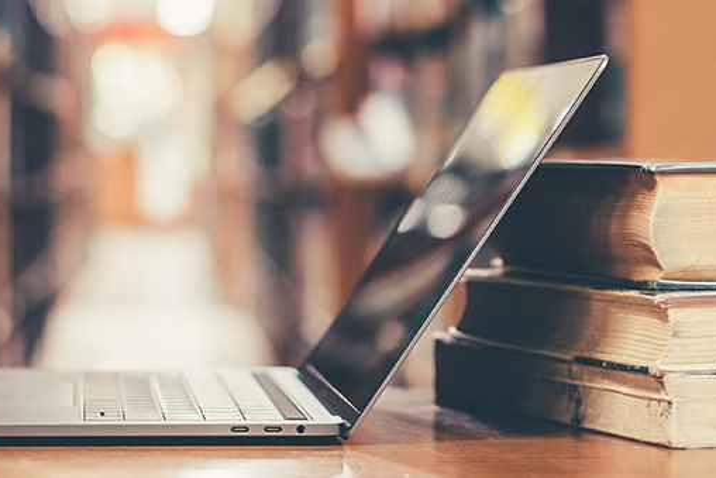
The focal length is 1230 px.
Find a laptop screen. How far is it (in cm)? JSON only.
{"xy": [444, 230], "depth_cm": 57.6}
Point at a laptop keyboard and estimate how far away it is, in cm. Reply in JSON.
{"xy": [182, 396], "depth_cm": 58.4}
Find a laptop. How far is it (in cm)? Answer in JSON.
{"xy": [334, 354], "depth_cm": 60.8}
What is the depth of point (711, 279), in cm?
53.9
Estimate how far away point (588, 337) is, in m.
0.566
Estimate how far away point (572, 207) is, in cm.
57.5
